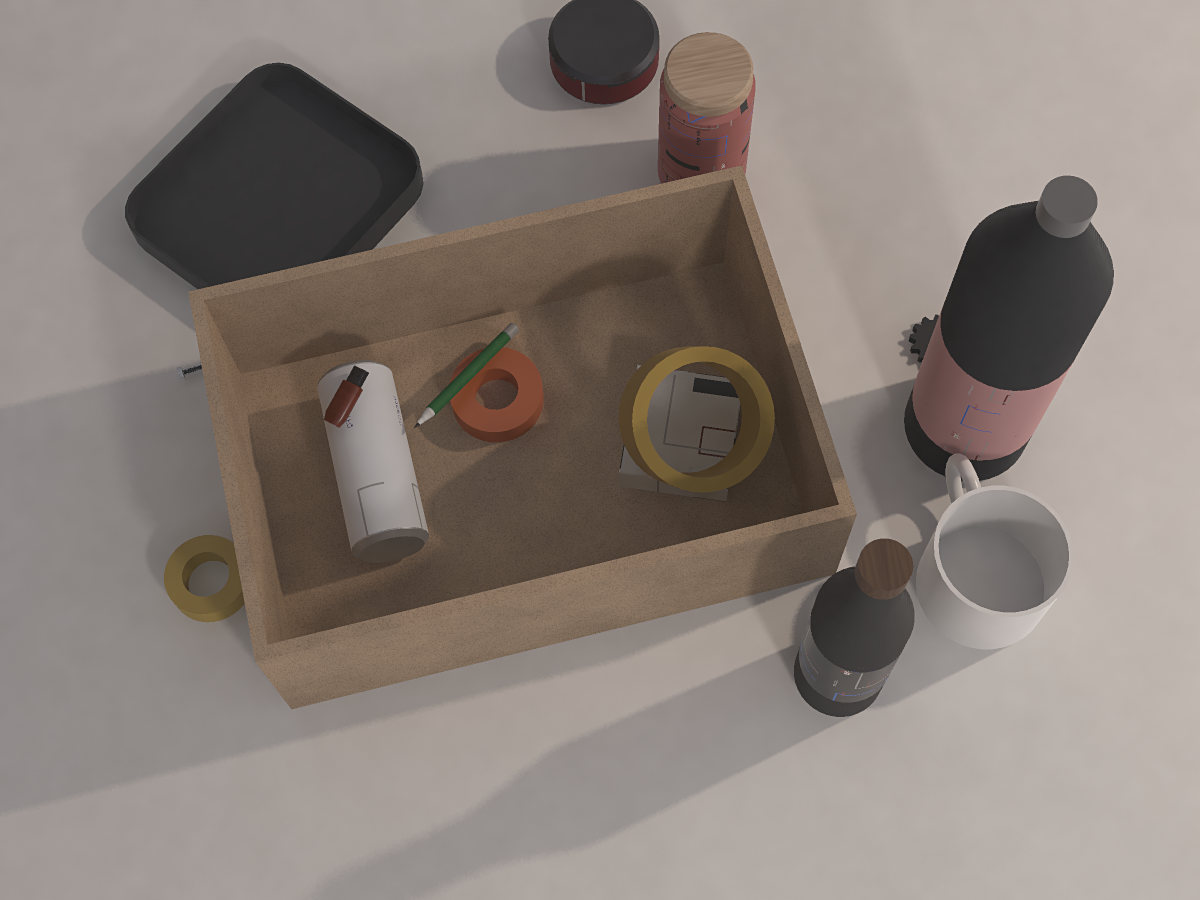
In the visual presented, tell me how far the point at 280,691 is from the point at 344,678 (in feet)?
0.136

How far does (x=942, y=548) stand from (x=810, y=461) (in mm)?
126

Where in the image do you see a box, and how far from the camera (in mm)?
(687,430), 1191 mm

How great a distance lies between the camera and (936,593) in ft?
3.693

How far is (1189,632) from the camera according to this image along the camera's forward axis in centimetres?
116.2

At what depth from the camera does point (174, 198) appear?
129.9cm

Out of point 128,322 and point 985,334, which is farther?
point 128,322

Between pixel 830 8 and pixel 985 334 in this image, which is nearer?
pixel 985 334

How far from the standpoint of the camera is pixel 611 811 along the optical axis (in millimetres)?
1123

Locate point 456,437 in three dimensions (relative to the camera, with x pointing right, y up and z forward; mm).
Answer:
(-102, 9, 1221)

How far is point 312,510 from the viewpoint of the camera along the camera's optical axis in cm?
120.2

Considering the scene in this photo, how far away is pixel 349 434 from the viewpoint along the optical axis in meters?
1.168

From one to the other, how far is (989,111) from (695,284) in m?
0.273

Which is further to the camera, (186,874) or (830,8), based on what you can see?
(830,8)

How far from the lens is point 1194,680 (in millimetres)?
1149

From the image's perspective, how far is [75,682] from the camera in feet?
3.809

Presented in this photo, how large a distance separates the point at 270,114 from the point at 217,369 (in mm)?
291

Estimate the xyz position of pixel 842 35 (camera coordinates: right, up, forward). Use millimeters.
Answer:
(190, 325, 1348)
